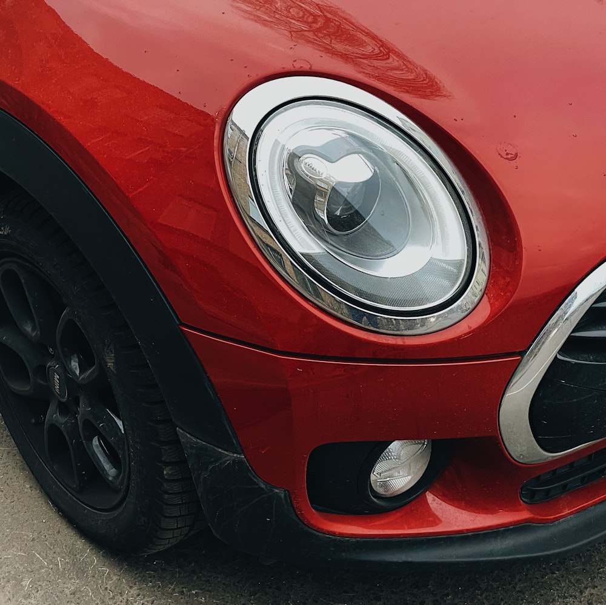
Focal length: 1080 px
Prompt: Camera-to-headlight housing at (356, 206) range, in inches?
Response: roughly 42.7 inches

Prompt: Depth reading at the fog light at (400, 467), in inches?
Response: roughly 47.8 inches

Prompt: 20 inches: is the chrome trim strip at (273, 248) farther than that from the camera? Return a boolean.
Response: true

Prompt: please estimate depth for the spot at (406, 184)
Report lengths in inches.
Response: roughly 42.8 inches

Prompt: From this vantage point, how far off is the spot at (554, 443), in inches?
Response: roughly 46.0 inches

